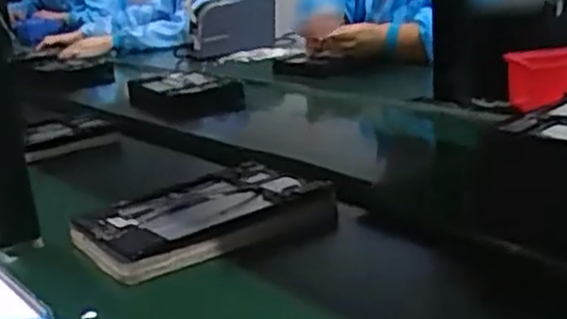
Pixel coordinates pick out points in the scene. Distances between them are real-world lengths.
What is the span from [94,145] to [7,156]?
17.31 inches

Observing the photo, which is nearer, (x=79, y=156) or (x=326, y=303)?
(x=326, y=303)

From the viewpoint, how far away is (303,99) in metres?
1.515

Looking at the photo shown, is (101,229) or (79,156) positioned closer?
(101,229)

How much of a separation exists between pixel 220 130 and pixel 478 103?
608 millimetres

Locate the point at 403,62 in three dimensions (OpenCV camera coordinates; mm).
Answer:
(235, -191, 1555)

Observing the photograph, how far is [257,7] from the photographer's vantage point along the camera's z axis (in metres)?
1.868

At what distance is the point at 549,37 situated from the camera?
1277mm

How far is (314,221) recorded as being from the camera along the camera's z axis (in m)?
0.790

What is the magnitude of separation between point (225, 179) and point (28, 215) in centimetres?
22.7

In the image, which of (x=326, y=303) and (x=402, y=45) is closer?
(x=326, y=303)

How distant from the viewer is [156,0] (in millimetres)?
2640

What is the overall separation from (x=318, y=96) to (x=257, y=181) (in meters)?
0.638

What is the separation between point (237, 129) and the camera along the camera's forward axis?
159.4 centimetres

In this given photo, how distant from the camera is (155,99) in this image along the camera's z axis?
1.566 m

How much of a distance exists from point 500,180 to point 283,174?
0.813ft

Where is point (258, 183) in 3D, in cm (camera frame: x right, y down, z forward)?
(-2.8, 2.7, 85.7)

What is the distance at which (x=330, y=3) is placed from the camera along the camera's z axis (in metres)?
1.817

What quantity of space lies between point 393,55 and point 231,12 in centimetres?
54.9

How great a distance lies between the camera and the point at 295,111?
154.2cm

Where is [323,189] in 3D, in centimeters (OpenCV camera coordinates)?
(4.1, 3.2, 80.6)

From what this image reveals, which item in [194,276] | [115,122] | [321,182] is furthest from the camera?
[115,122]

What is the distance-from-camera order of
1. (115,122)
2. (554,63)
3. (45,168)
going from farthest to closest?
(115,122) > (45,168) > (554,63)
